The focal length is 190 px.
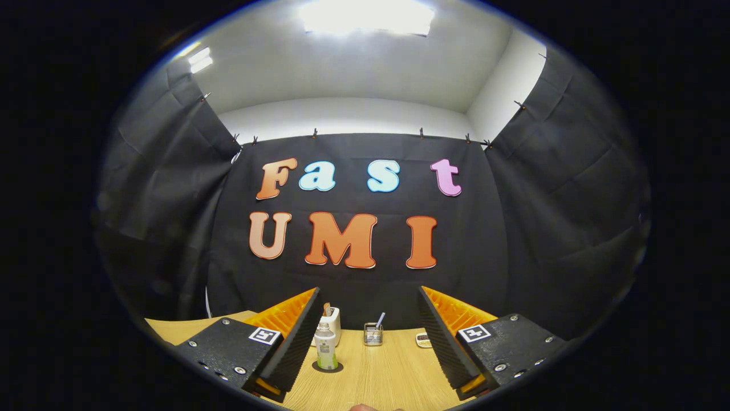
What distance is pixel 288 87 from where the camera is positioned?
174.1cm

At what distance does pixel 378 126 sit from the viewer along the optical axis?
5.691ft

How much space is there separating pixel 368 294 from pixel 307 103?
242.7 centimetres

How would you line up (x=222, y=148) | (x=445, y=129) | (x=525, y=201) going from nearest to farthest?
(x=525, y=201), (x=222, y=148), (x=445, y=129)

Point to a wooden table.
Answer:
(376,382)

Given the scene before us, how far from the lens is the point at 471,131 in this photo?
182.1 centimetres

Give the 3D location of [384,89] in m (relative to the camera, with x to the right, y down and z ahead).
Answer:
(0.184, -1.795, 1.873)

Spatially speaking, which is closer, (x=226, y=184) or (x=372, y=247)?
(x=372, y=247)

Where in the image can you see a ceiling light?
[365,17]

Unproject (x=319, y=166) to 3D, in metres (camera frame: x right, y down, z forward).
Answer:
(-0.315, -0.325, 1.096)

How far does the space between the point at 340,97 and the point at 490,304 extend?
2.821m

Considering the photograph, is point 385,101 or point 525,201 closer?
point 525,201

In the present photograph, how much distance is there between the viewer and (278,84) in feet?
5.441

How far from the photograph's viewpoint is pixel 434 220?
3.027 ft

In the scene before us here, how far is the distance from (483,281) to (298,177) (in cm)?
125.4

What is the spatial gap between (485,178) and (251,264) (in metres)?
1.551

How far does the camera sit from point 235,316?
592mm

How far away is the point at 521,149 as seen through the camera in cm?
82.2

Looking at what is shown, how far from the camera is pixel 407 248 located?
0.866 metres
